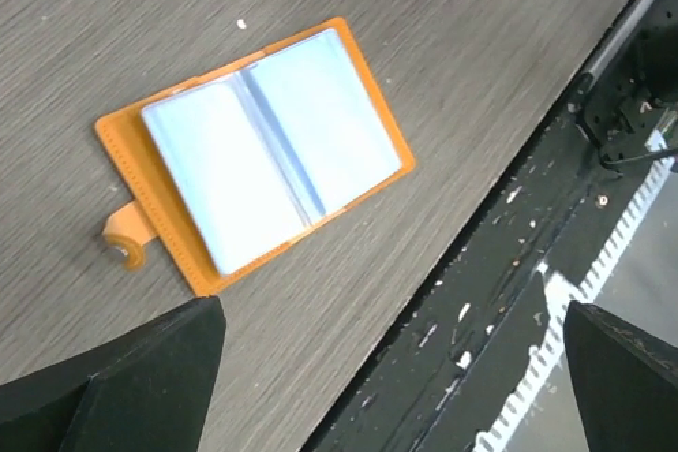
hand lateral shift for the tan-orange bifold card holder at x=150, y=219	0.124 m to the left.
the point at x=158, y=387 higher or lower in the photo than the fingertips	Lower.
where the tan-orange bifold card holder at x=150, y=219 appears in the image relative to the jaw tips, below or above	Above.
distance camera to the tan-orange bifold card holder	0.298 m.
